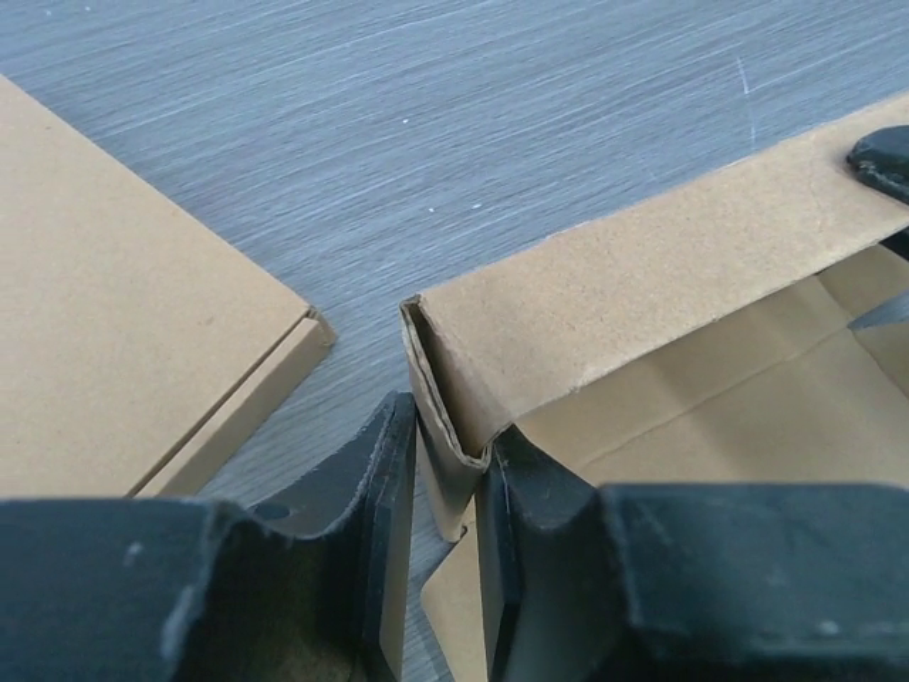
Distance between end-effector fingertips and the box at (152, 347), in cm? Roughly is fine. Return JSON.
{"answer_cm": 12}
